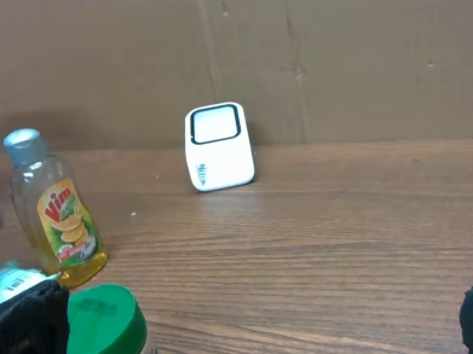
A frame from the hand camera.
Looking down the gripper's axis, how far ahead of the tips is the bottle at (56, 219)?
24.9 cm
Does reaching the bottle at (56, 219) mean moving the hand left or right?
Left
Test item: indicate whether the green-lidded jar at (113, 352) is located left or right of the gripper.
Left
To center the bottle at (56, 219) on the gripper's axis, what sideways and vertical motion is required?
Left: 21.5 cm, down: 14.1 cm
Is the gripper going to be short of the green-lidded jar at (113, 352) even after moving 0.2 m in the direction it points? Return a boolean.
False
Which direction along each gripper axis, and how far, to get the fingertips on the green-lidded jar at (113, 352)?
Left: 9.4 cm, down: 12.5 cm, forward: 8.6 cm
